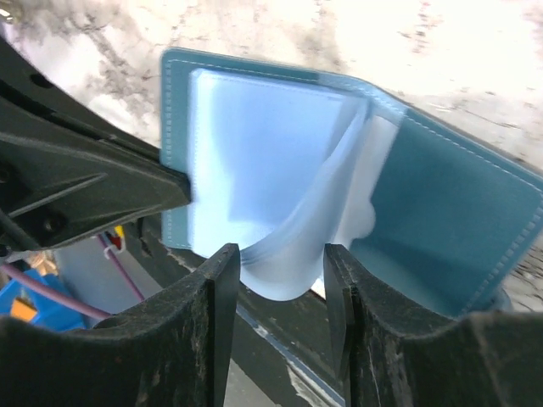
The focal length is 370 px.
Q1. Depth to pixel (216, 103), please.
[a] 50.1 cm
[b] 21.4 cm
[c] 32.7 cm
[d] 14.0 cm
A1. [d] 14.0 cm

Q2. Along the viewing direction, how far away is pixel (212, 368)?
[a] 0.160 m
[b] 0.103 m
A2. [b] 0.103 m

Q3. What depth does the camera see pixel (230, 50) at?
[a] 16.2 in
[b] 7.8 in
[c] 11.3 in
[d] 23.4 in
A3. [b] 7.8 in

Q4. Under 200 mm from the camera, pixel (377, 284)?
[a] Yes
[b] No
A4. [a] Yes

